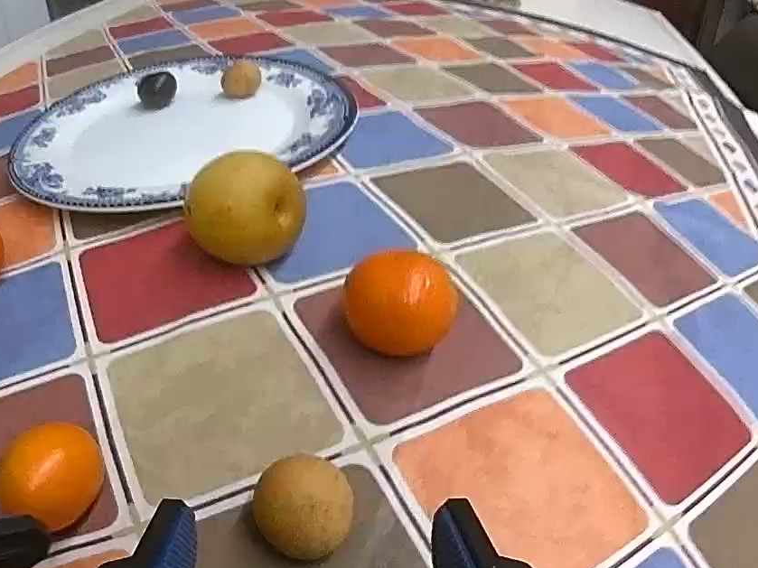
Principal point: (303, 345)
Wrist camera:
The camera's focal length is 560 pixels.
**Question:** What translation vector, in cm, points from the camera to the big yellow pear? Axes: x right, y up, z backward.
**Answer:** (-2.6, 5.9, -20.5)

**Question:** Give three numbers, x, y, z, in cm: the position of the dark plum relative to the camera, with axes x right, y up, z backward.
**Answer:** (-10.5, 18.5, -33.4)

